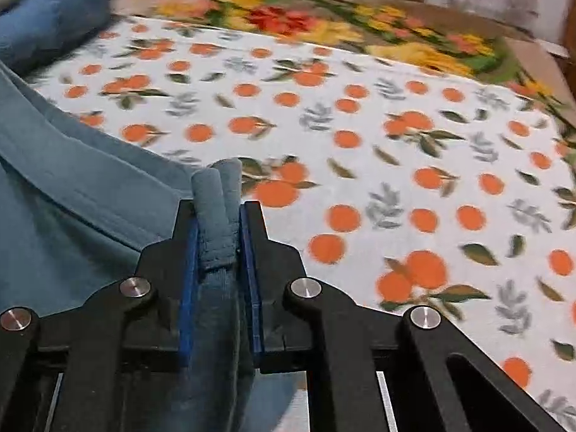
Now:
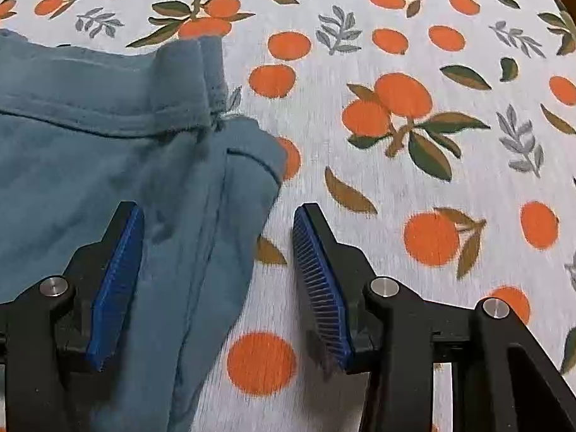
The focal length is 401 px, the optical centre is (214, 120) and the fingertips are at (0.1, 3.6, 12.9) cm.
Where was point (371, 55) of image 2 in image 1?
[407, 233]
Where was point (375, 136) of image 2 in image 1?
[398, 302]
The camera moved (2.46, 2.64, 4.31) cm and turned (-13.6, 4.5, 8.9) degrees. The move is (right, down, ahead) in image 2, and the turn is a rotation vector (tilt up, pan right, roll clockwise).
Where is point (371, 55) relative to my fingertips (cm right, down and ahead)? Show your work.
Same point in image 1: (407, 233)
Lens distortion: too large to triangulate
Estimated depth ≈ 16.7 cm
Right of the camera ≈ 7.0 cm
Down from the camera ≈ -2.9 cm
From the fingertips = (right, down, depth) - fingertips = (7.0, -2.9, 16.7) - (0.1, 3.6, 12.9) = (6.9, -6.5, 3.8) cm
Between the fingers? no
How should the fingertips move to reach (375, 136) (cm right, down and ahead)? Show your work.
Same point in image 1: (398, 302)
Lens distortion: too large to triangulate
Estimated depth ≈ 14.2 cm
Right of the camera ≈ 6.1 cm
Down from the camera ≈ 0.6 cm
From the fingertips = (right, down, depth) - fingertips = (6.1, 0.6, 14.2) - (0.1, 3.6, 12.9) = (6.0, -3.0, 1.3) cm
Between the fingers? no
